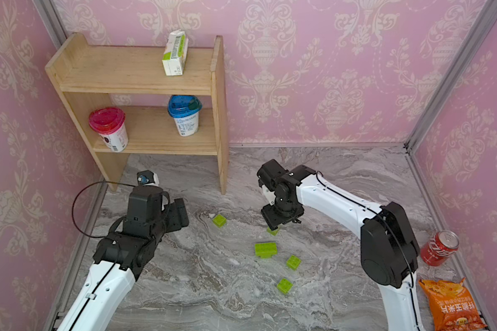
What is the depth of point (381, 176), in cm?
113.6
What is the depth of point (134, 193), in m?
0.570
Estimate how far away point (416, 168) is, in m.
1.222
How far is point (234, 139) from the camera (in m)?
1.244
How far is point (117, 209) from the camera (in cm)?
104.4
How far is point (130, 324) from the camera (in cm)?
82.5
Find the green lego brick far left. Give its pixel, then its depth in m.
(219, 220), 0.998 m
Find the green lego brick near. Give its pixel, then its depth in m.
(285, 285), 0.868 m
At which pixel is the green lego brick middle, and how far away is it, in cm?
(293, 262), 90.5 cm
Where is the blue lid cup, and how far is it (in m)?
(185, 114), 0.881 m
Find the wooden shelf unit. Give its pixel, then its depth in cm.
(118, 112), 86.5 cm
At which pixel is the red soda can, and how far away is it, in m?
(445, 243), 0.842 m
